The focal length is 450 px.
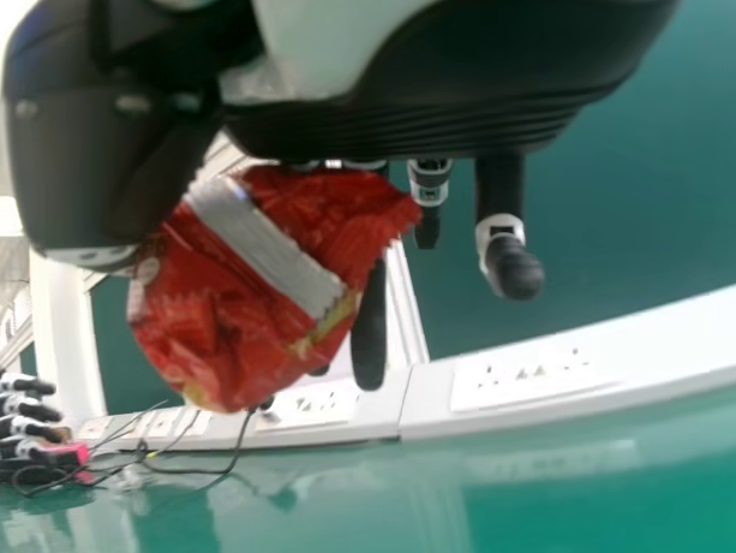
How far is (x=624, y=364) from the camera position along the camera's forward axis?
1.470ft

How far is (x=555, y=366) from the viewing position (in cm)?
51.1

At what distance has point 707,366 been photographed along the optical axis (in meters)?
0.376

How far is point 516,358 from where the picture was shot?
1.845 feet

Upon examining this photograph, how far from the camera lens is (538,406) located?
1.569ft

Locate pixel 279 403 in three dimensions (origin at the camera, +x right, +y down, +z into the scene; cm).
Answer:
(-16.5, 23.4, 81.1)

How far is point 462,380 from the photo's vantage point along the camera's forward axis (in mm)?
588

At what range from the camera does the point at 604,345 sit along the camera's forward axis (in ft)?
1.594

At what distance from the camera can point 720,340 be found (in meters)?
0.386

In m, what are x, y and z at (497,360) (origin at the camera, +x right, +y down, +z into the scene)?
(0.173, 0.112, 0.582)

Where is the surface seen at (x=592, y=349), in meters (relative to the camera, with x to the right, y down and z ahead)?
(0.267, 0.087, 0.496)

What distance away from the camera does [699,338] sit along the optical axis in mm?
409
